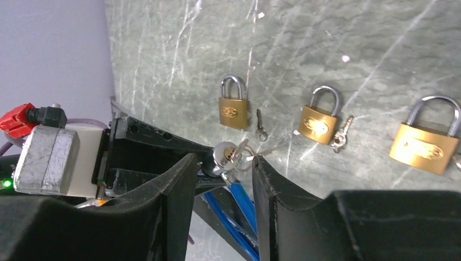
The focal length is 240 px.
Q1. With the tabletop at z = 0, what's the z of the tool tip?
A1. 14 cm

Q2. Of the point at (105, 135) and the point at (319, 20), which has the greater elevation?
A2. the point at (105, 135)

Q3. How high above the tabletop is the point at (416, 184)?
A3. 0 cm

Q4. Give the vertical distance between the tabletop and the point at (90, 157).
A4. 19 cm

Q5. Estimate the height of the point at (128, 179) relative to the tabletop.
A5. 17 cm

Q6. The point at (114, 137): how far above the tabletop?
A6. 17 cm

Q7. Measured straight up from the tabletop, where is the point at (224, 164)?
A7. 12 cm

